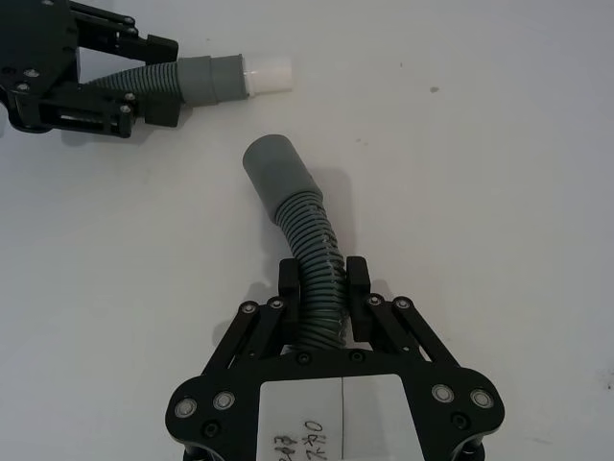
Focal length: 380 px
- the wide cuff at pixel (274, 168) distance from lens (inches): 7
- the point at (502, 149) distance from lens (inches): 7
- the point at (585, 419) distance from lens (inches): 5
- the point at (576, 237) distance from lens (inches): 7
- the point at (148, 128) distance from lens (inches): 8
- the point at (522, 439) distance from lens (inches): 5
